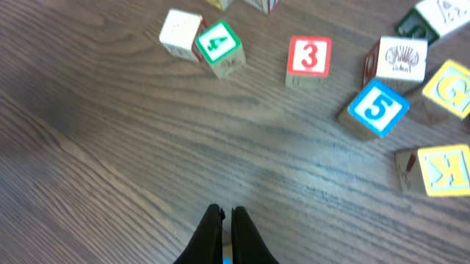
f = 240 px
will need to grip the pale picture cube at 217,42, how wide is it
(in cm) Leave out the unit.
3.1
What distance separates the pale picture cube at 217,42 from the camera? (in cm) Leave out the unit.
18.8
